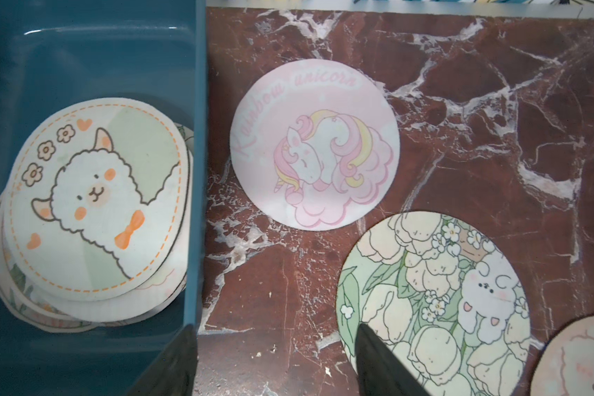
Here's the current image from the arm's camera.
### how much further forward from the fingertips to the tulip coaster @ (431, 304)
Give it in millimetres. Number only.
100

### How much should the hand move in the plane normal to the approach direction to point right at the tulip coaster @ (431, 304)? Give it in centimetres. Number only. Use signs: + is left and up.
(-15, -10)

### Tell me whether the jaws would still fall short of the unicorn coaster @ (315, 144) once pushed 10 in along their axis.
No

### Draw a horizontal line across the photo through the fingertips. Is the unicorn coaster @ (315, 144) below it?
No

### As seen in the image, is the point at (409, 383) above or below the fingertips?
Below

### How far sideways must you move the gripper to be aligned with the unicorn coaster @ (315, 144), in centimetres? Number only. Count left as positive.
-4

